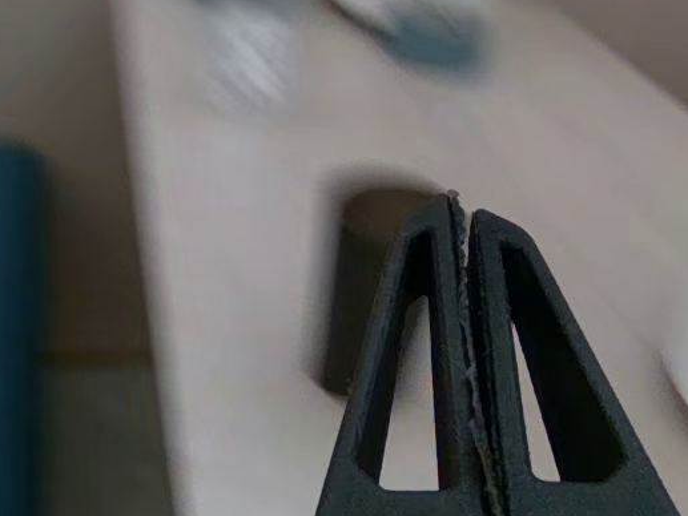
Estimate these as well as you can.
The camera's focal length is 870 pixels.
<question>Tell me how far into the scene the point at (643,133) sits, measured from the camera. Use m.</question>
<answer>0.956m</answer>
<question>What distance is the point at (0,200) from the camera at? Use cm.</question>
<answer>113.7cm</answer>
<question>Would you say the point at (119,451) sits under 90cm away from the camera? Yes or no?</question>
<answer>no</answer>
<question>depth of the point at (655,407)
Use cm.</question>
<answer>54.0cm</answer>
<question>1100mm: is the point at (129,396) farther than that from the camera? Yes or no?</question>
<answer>yes</answer>
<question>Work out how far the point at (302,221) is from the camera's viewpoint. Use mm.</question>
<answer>656mm</answer>
